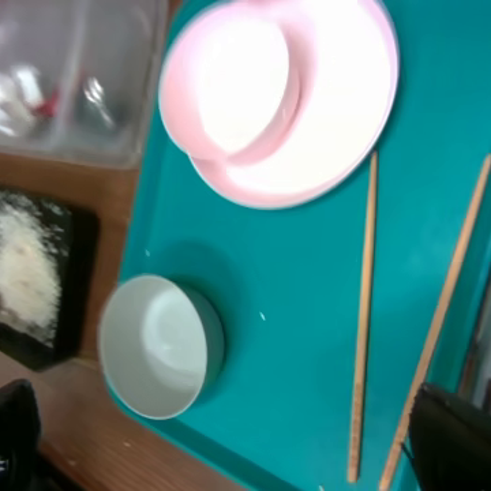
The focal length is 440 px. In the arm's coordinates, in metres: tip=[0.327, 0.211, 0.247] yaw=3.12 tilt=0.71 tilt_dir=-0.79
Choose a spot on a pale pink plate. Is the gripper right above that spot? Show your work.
Pale pink plate: pixel (340, 29)
Spot straight below the gripper: (412, 308)
Offset right in the image ≈ -0.046 m
Offset up in the image ≈ 0.207 m
Image right, in the arm's axes = (cos(yaw), sin(yaw)) = (cos(3.12), sin(3.12)) = (-1.000, 0.022)
Image up, in the arm's axes = (-sin(yaw), cos(yaw)) = (-0.022, -1.000)
Move = offset right × image right + offset up × image up = -0.046 × (-1.000, 0.022) + 0.207 × (-0.022, -1.000) = (0.041, -0.208) m
New position = tip + move = (0.327, 0.211) + (0.041, -0.208) = (0.368, 0.003) m
Length of the move = √(0.041² + (-0.208)²) = 0.212 m
Lined up (within 0.02 m)? 0.212 ≥ 0.02, so no
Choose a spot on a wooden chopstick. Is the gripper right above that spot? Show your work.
Wooden chopstick: pixel (458, 258)
Spot straight below the gripper: (412, 308)
Offset right in the image ≈ 0.029 m
Offset up in the image ≈ 0.035 m
Image right, in the arm's axes = (cos(yaw), sin(yaw)) = (cos(3.12), sin(3.12)) = (-1.000, 0.022)
Image up, in the arm's axes = (-sin(yaw), cos(yaw)) = (-0.022, -1.000)
Move = offset right × image right + offset up × image up = 0.029 × (-1.000, 0.022) + 0.035 × (-0.022, -1.000) = (-0.030, -0.034) m
New position = tip + move = (0.327, 0.211) + (-0.030, -0.034) = (0.297, 0.177) m
Length of the move = √((-0.030)² + (-0.034)²) = 0.045 m
Lined up (within 0.02 m)? 0.045 ≥ 0.02, so no
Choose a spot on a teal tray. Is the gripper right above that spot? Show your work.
Teal tray: pixel (270, 261)
Spot straight below the gripper: (412, 308)
Offset right in the image ≈ -0.109 m
Offset up in the image ≈ 0.033 m
Image right, in the arm's axes = (cos(yaw), sin(yaw)) = (cos(3.12), sin(3.12)) = (-1.000, 0.022)
Image up, in the arm's axes = (-sin(yaw), cos(yaw)) = (-0.022, -1.000)
Move = offset right × image right + offset up × image up = -0.109 × (-1.000, 0.022) + 0.033 × (-0.022, -1.000) = (0.108, -0.035) m
New position = tip + move = (0.327, 0.211) + (0.108, -0.035) = (0.435, 0.176) m
Length of the move = √(0.108² + (-0.035)²) = 0.114 m
Lined up (within 0.02 m)? 0.114 ≥ 0.02, so no
